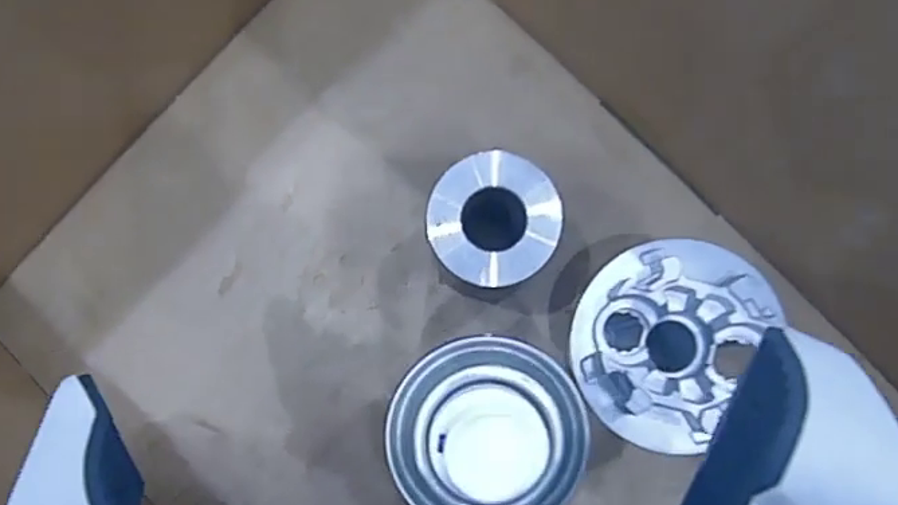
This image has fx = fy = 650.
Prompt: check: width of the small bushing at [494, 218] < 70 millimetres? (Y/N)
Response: Y

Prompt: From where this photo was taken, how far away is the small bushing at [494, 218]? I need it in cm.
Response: Around 19.3 centimetres

